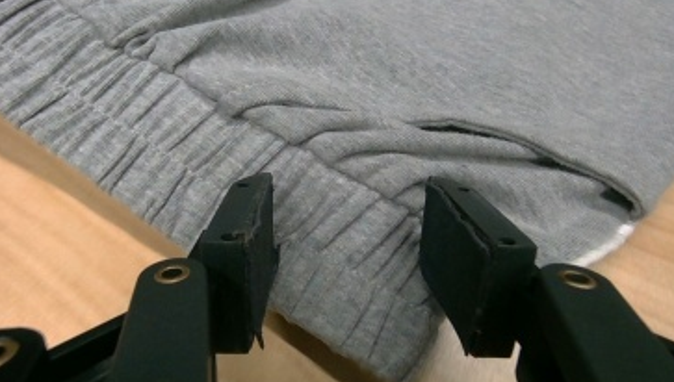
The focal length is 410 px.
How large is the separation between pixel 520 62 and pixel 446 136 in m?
0.06

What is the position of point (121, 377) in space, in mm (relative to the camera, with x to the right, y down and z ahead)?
(-27, 23, 48)

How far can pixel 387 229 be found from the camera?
0.12 meters

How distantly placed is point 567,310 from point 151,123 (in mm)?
137

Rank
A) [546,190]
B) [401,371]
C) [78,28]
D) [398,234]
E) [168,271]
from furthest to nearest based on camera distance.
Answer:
1. [78,28]
2. [546,190]
3. [398,234]
4. [401,371]
5. [168,271]

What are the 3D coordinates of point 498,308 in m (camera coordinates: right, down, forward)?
(0.030, 0.022, 0.076)

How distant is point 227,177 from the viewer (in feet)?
0.43

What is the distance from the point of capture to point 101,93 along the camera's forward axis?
0.15 meters

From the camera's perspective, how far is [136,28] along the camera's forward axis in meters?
0.17

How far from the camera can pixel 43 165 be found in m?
0.15

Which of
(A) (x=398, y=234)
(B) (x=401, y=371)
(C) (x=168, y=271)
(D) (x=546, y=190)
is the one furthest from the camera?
(D) (x=546, y=190)

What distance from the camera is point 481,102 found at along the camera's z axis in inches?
6.54

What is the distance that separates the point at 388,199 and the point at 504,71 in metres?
0.09

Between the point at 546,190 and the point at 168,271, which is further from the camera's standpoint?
the point at 546,190

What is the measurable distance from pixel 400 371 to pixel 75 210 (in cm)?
12.7

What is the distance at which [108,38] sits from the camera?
16.3 cm

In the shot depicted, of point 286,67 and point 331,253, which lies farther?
point 286,67

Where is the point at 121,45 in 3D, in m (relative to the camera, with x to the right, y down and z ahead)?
(-0.090, -0.061, 0.163)

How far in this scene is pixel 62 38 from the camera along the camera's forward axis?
16.2 cm

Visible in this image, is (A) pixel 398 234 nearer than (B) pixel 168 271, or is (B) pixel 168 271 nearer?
(B) pixel 168 271

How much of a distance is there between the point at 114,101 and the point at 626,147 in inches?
7.78

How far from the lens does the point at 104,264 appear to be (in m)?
0.14

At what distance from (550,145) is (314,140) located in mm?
87
